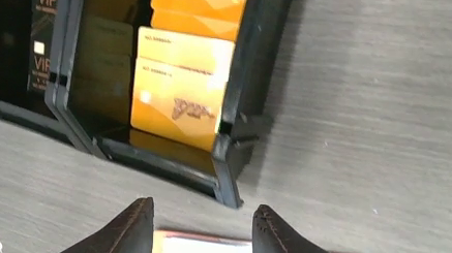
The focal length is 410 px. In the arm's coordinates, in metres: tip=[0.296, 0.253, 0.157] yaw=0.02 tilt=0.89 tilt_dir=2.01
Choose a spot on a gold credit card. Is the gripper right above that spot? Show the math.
Gold credit card: at (178, 101)
Where the gripper would land: (295, 176)
Error right in the image ≈ -0.081 m
Error up in the image ≈ 0.051 m
Image right, in the arm's axes = (cos(yaw), sin(yaw)) = (cos(0.02), sin(0.02)) = (1.000, 0.020)
Image up, in the arm's axes = (-sin(yaw), cos(yaw)) = (-0.020, 1.000)
Move = error right * image right + error up * image up = -0.081 * (1.000, 0.020) + 0.051 * (-0.020, 1.000) = (-0.082, 0.049) m
Goal = tip + move = (0.296, 0.253) + (-0.082, 0.049) = (0.214, 0.302) m
Length of the move = sqrt((-0.082)^2 + 0.049^2) = 0.096 m
Lined up (within 0.02 m)? 0.096 >= 0.02, so no
